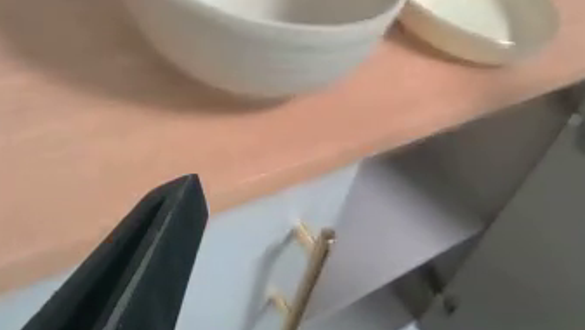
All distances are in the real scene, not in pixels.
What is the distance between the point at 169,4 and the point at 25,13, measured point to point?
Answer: 10.8 cm.
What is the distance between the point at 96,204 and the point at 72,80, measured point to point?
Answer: 7.6 cm.
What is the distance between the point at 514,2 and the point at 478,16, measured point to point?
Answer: 3.8 cm.
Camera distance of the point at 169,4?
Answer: 24.1 cm.
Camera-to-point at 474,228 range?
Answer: 76.4 cm.
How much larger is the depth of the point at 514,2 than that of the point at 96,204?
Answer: 21.0 cm.
